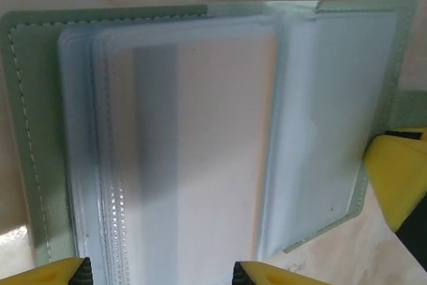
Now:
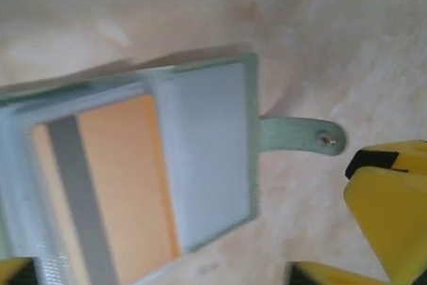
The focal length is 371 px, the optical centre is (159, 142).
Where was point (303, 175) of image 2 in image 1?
hidden
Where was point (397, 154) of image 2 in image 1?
moved
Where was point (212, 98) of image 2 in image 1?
[350, 52]
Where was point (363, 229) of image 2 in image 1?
moved
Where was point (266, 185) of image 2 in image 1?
hidden
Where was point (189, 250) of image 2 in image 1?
[282, 247]
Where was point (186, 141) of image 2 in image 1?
[311, 106]
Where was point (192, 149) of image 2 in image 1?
[316, 118]
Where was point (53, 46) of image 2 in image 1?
out of view
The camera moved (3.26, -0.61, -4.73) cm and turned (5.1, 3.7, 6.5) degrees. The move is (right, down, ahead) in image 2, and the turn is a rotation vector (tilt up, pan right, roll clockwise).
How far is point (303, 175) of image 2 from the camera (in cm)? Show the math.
Same point in image 1: hidden, so can't triangulate
Estimated depth ≈ 26.6 cm
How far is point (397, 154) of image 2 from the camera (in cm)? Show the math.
Same point in image 1: it moved, so can't triangulate
Estimated depth ≈ 15.4 cm
